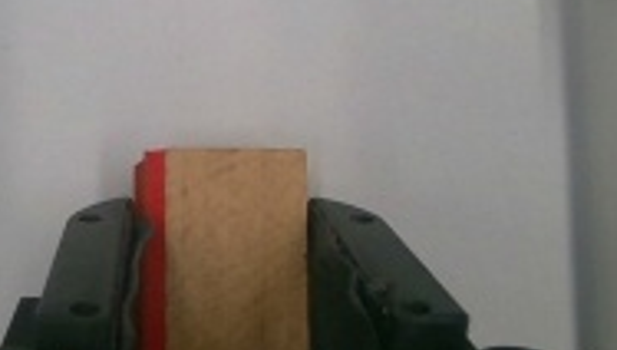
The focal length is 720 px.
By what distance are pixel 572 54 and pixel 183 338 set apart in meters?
0.08

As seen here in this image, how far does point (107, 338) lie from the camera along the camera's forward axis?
0.07 metres

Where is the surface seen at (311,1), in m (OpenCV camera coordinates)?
(0.000, -0.029, 0.123)

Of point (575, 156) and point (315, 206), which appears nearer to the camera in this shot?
point (315, 206)

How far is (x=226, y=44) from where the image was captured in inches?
4.73

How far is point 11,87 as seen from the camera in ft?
0.37

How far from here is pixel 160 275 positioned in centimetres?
8.6

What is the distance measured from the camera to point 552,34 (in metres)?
0.13

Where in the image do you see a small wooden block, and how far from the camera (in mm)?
(229,269), 87 mm

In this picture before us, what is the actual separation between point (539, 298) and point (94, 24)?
0.09 metres

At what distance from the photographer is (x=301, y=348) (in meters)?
0.09

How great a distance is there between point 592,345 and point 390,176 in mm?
41

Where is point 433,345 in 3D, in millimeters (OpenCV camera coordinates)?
(12, 16, 71)

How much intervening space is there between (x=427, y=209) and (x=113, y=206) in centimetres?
5.5

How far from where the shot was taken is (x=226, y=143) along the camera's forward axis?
0.388 feet

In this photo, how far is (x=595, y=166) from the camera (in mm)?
127

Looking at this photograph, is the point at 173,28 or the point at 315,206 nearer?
the point at 315,206

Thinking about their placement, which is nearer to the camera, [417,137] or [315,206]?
[315,206]
